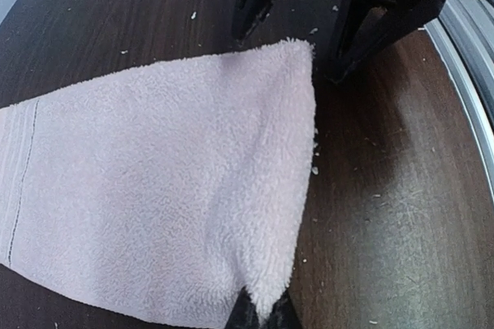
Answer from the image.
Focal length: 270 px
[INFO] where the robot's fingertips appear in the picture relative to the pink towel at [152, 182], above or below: Below.
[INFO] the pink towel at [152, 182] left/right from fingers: 2.5 inches left.
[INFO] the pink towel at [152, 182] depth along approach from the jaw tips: 2.4 inches.
